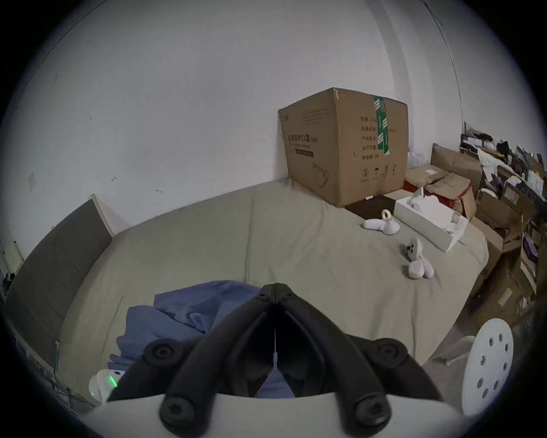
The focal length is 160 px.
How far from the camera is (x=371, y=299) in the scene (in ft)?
0.961

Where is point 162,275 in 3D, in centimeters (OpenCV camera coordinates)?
(-38.7, 19.5, 45.6)

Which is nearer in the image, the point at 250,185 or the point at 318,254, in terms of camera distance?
the point at 318,254

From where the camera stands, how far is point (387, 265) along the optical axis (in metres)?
0.358

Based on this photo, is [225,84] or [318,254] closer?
[318,254]

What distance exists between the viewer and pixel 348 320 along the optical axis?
0.268 m

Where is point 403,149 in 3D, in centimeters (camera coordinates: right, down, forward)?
(70.2, -37.6, 63.2)

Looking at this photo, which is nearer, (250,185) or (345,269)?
(345,269)

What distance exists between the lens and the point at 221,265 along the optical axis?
1.546ft

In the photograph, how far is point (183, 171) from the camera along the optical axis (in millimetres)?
933

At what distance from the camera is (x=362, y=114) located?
49.5 centimetres

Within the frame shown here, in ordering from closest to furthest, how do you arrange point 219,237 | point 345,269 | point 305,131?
point 345,269, point 219,237, point 305,131

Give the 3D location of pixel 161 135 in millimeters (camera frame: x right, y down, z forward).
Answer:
(-715, -531, 779)

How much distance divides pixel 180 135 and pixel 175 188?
0.360 metres

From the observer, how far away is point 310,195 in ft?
2.688

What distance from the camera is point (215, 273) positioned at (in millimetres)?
446

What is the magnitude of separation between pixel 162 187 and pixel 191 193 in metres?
0.217

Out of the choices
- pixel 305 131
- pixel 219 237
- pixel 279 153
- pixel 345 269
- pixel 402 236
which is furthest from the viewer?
pixel 279 153

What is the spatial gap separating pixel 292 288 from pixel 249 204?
1.814 feet

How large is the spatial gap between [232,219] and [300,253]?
381 millimetres

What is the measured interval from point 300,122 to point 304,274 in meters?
0.745

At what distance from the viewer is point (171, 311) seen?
0.333 m

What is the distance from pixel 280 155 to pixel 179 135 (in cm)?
70.6
